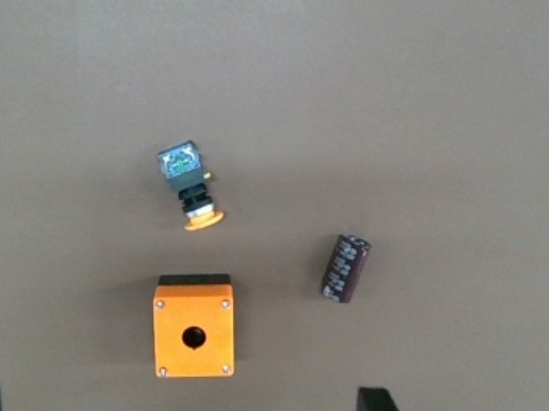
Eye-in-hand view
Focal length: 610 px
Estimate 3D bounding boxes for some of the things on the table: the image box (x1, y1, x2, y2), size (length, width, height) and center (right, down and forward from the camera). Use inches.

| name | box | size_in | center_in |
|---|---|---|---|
| orange box | [152, 273, 235, 378] | [3.2, 2.9, 2.3] | [-3.0, 4.3, 22.7] |
| black cylindrical capacitor | [321, 234, 371, 303] | [2.5, 1.2, 1.0] | [2.7, 2.3, 23.5] |

